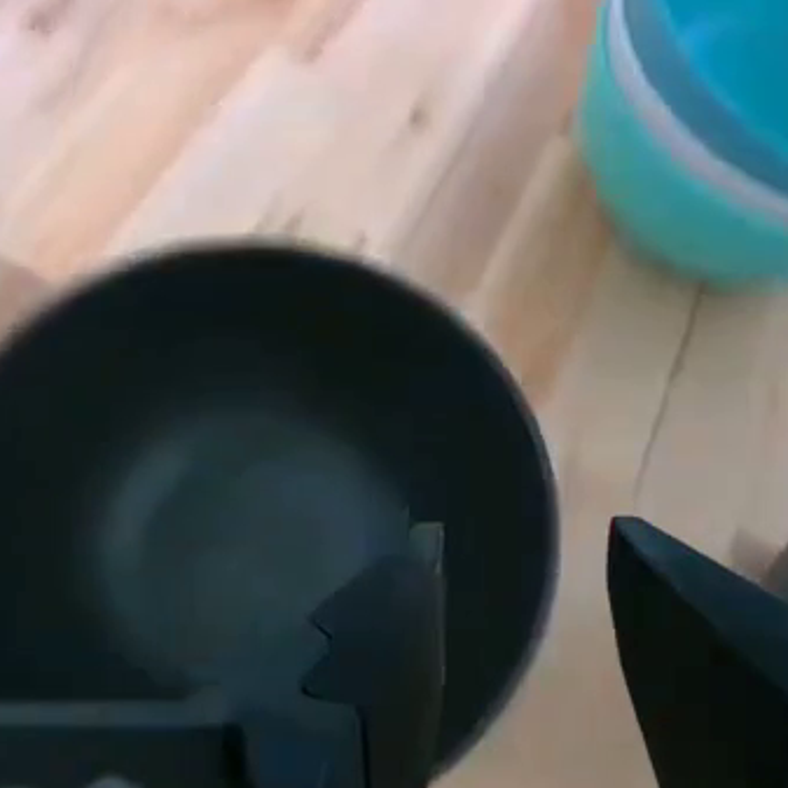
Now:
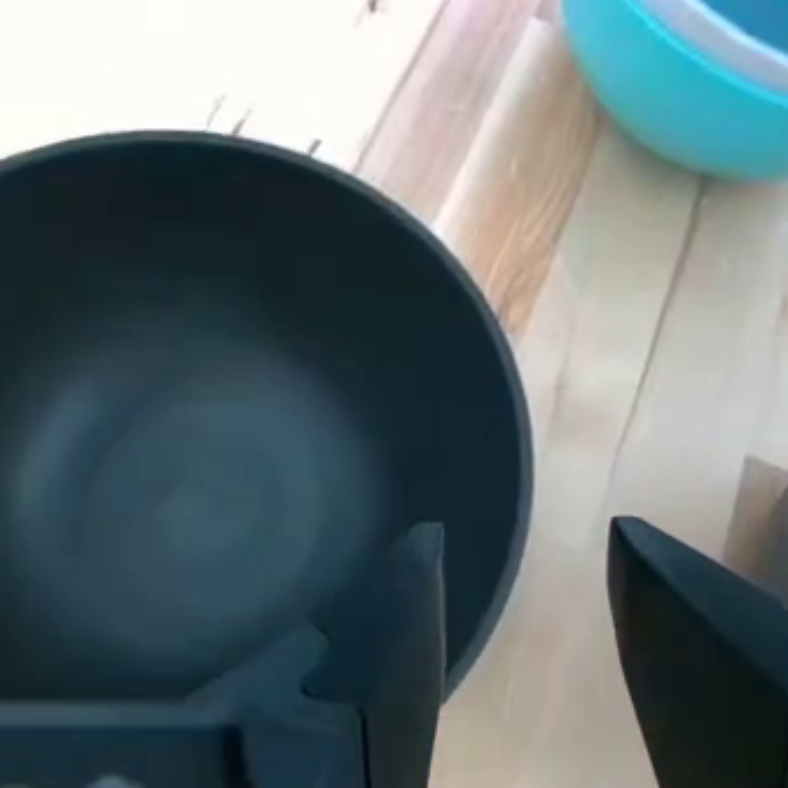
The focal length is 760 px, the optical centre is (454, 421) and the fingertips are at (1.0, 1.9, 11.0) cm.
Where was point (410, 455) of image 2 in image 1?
[444, 520]
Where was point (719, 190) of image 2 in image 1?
[714, 295]
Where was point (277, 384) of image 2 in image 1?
[328, 456]
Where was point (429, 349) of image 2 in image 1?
[467, 429]
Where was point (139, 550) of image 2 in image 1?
[202, 596]
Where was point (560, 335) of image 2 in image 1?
[571, 418]
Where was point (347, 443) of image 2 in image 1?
[386, 506]
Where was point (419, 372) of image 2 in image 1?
[457, 448]
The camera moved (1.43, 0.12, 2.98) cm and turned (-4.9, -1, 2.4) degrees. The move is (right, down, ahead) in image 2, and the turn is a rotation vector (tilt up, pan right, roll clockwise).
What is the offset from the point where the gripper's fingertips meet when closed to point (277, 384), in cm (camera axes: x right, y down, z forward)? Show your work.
Same point in image 1: (328, 456)
Lens distortion: small
With the camera's turn undone = (328, 456) rotated by (4.9, 1, -2.4) degrees = (342, 396)
Disparity in x = 342 − 277 = 65 px
Pixels from centre = 342 − 454 = -112 px
Depth = (focal length × move right − pixels from centre × move ahead) / disparity = (760 × 1.43 − (-112) × 2.98) / 65 = (1086.8 − (-333.76)) / 65 = 1420.56 / 65 = 21.9 cm
Right of the camera = (x − centre x) × depth / focal length = (277 − 454) × 21.9 / 760 = -5.1 cm
Down from the camera = (y − centre y) × depth / focal length = (384 − 421) × 21.9 / 760 = -1.1 cm
Offset = (right, down, depth) − fingertips = (-5.1, -1.1, 21.9) − (1.0, 1.9, 11.0) = (-6.1, -3.0, 10.9) cm
If I closed now, would that point be between the fingertips? no
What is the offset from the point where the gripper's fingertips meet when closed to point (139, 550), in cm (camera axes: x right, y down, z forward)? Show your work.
Same point in image 1: (202, 596)
Lens distortion: small
With the camera's turn undone = (202, 596) rotated by (4.9, 1, -2.4) degrees = (227, 538)
Disparity in x = 227 − 139 = 88 px
Pixels from centre = 227 − 454 = -227 px
Depth = (focal length × move right − pixels from centre × move ahead) / disparity = (760 × 1.43 − (-227) × 2.98) / 88 = (1086.8 − (-676.46)) / 88 = 1763.26 / 88 = 20.0 cm
Right of the camera = (x − centre x) × depth / focal length = (139 − 454) × 20.0 / 760 = -8.3 cm
Down from the camera = (y − centre y) × depth / focal length = (550 − 421) × 20.0 / 760 = 3.4 cm
Offset = (right, down, depth) − fingertips = (-8.3, 3.4, 20.0) − (1.0, 1.9, 11.0) = (-9.3, 1.5, 9.0) cm
If I closed now, would that point be between the fingertips? no
